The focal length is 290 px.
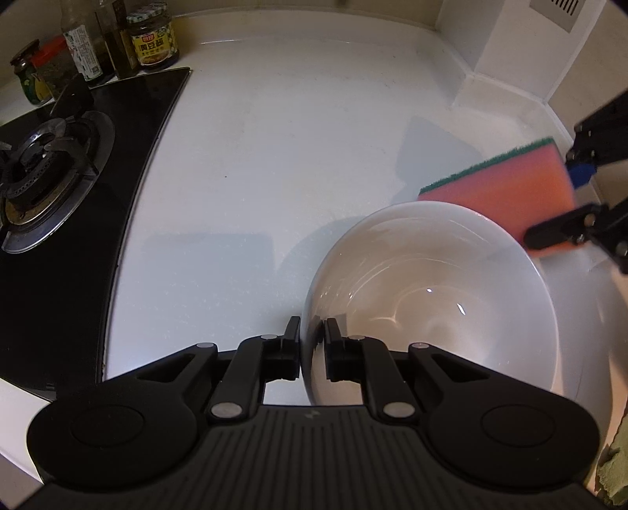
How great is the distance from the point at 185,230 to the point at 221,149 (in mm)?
91

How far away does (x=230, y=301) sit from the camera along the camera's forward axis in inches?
7.87

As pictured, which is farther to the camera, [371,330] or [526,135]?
[526,135]

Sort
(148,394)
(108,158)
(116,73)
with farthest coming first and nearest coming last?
(116,73) → (108,158) → (148,394)

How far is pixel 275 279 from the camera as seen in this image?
0.209 meters

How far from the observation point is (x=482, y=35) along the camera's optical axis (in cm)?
23.7

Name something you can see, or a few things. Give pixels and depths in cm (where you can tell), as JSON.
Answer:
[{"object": "sponge", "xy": [506, 184], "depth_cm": 13.7}, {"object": "black gas hob", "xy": [51, 165]}, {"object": "green cloth", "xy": [616, 462]}, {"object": "white bowl", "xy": [431, 306], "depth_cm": 19.2}, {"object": "white counter", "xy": [274, 156], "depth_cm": 25.8}]

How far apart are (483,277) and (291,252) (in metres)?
0.139

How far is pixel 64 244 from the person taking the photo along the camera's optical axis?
19.7cm

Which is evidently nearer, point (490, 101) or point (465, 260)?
point (465, 260)

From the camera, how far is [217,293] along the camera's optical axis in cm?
20.1

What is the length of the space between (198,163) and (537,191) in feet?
0.878

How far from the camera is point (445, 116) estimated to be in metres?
0.311

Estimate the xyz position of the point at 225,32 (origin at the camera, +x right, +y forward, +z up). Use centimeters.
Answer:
(-13.6, 33.9, 34.4)

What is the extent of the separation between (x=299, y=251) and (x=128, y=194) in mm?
166

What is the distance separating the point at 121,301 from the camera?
190mm

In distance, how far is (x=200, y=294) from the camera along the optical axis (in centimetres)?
20.0

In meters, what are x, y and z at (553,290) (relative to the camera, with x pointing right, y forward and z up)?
(0.243, 0.224, -0.035)
